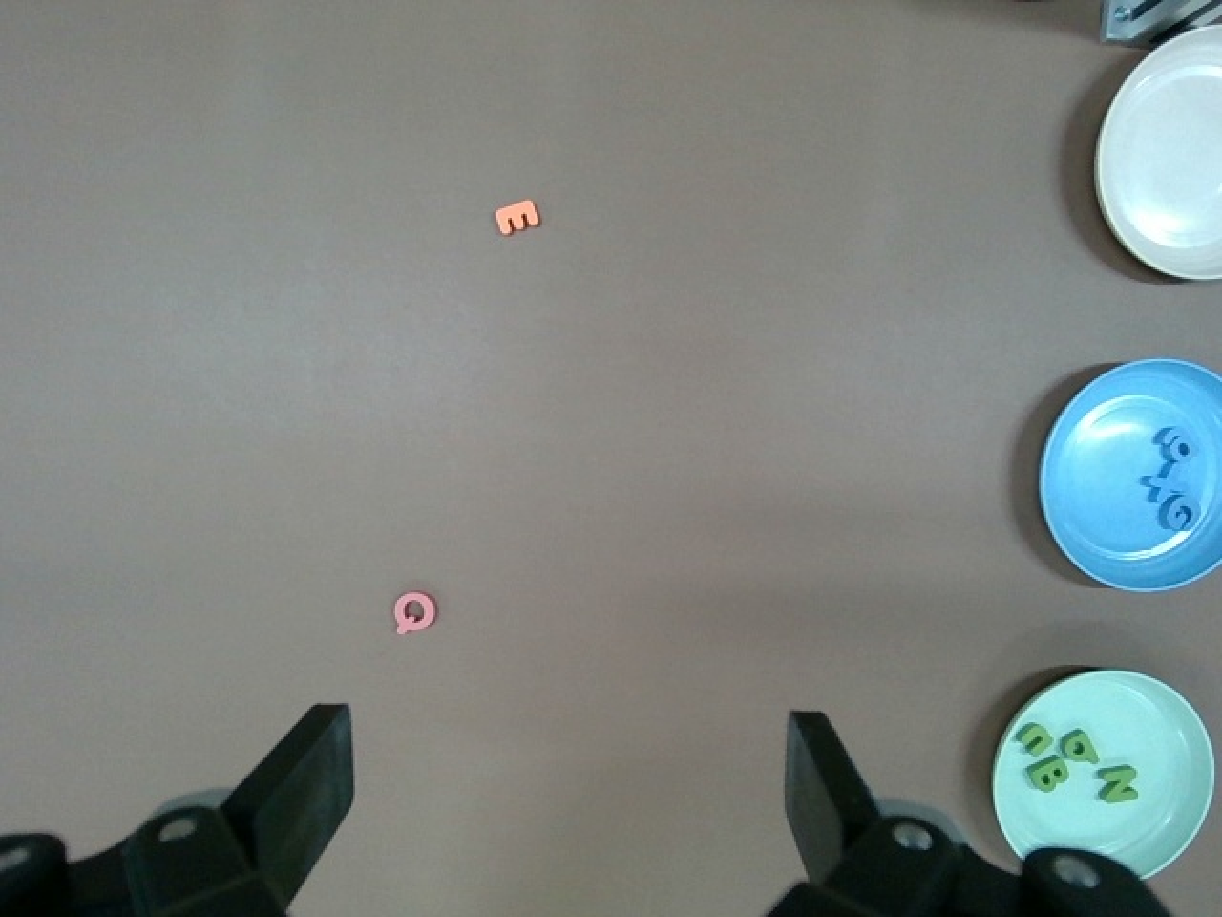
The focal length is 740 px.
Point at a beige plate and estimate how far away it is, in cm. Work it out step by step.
Position in the image: (1165, 149)
Opposite edges: (1158, 48), (1158, 272)
Size in the image = 272 - 48 = 224 px
True size: about 17.8 cm
Depth = focal length * true size / size in the image = 740 * 17.8 / 224 = 58.8 cm
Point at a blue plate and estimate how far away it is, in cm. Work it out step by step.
Position in the image: (1138, 476)
Opposite edges: (1130, 362), (1130, 589)
Size in the image = 589 - 362 = 227 px
True size: about 19.5 cm
Depth = focal length * true size / size in the image = 740 * 19.5 / 227 = 63.6 cm
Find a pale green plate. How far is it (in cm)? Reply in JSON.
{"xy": [1104, 774], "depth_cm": 65.6}
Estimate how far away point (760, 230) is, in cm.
61.1
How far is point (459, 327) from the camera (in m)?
0.603
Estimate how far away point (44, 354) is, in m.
0.586
